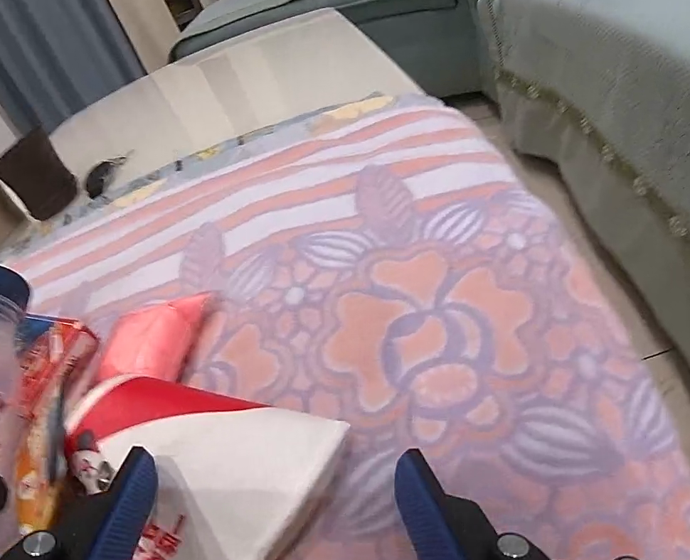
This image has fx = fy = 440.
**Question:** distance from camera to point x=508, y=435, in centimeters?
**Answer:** 12.2

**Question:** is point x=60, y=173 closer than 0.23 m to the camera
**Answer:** No.

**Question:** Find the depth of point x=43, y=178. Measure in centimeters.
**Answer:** 37.8

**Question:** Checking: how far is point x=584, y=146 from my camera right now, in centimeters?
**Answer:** 62.0

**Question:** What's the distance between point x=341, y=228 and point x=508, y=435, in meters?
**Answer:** 0.124

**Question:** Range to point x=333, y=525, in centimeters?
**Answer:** 11.5

